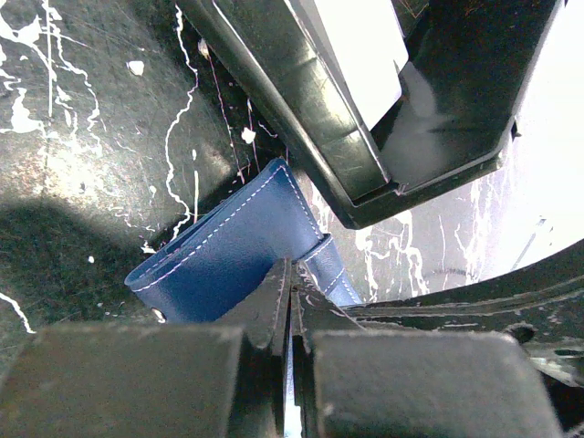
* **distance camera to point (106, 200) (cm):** 11
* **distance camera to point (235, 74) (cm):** 11
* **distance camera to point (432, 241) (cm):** 28
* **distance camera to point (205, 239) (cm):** 12
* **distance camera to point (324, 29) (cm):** 14
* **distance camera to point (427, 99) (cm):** 18
